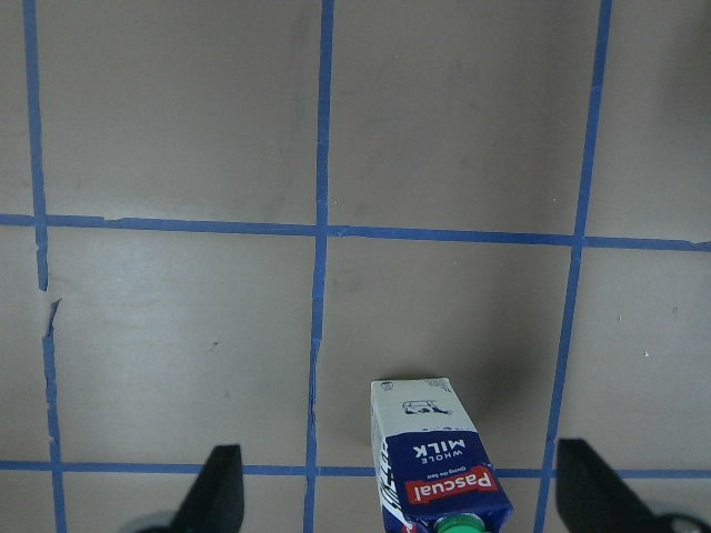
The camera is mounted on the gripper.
1. How far is point (337, 222) from where the picture was taken? Answer in a sentence.
The camera depth at point (337, 222) is 0.461 m.
2. what is distance of point (251, 388) to the camera
Answer in a sentence.
The picture puts point (251, 388) at a depth of 0.487 m.
3. Along the viewing direction, how far away is point (457, 178)? Answer in a sentence.
The estimated depth of point (457, 178) from the camera is 0.458 m.
4. Find the distance between point (103, 212) and the camera. Answer in a sentence.
The estimated depth of point (103, 212) from the camera is 0.449 m.
5. How far does the camera sit from point (630, 68)? Answer in a sentence.
From where the picture was taken, point (630, 68) is about 0.447 m away.
6. Quick one: depth of point (260, 228)? Answer in a sentence.
From the lens, point (260, 228) is about 0.458 m away.
7. What's the depth to point (463, 16)? Answer in a sentence.
In this image, the depth of point (463, 16) is roughly 0.432 m.
